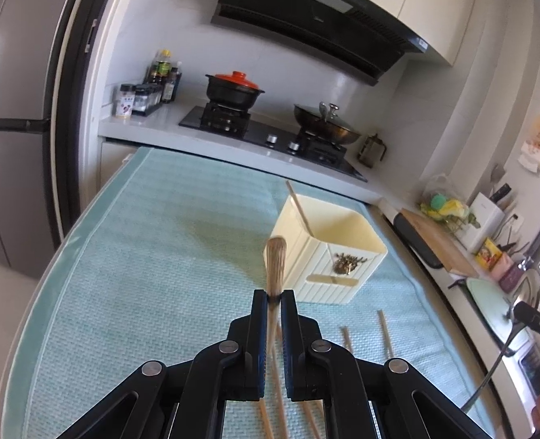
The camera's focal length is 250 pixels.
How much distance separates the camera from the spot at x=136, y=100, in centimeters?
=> ~67.9 cm
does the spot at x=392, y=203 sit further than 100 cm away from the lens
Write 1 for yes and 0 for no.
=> 0
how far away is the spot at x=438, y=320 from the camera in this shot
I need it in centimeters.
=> ~46.4 cm
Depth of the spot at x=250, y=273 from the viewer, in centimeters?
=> ~39.8 cm
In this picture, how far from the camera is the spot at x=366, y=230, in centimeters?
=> ~42.0 cm
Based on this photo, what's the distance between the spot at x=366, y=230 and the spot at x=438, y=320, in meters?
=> ~0.325 m
